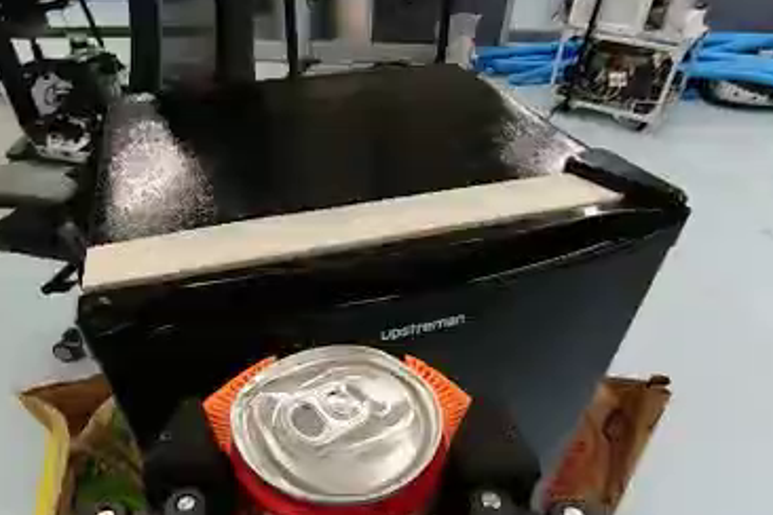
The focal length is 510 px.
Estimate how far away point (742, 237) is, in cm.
184.0
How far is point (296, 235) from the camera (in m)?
0.38
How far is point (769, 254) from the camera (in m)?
1.76
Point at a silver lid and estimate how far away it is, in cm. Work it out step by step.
Position in the image: (336, 423)
Edge pixels: (231, 425), (440, 425)
Size in pixels = 440 - 231 = 209 px
Actual size ≈ 5.7 cm
Distance from the camera = focal length * actual size / size in pixels = 510 * 5.7 / 209 = 13.9 cm
